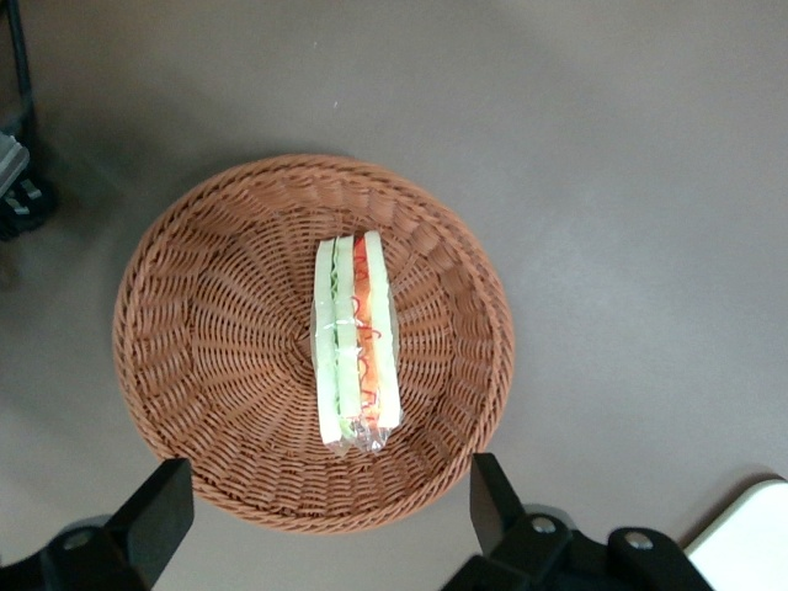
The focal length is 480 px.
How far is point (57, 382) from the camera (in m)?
0.40
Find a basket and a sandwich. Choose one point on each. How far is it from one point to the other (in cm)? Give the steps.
Basket: pixel (197, 357), depth ≈ 37.9 cm
Sandwich: pixel (355, 345), depth ≈ 32.8 cm
Offset in the image plane ≈ 13.1 cm
Depth offset = 37.9 − 32.8 = 5.1 cm
Total distance = √(offset in the image plane² + depth offset²) = √(13.1² + 5.1²) = 14.1 cm
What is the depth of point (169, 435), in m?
0.36
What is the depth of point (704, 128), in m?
0.37
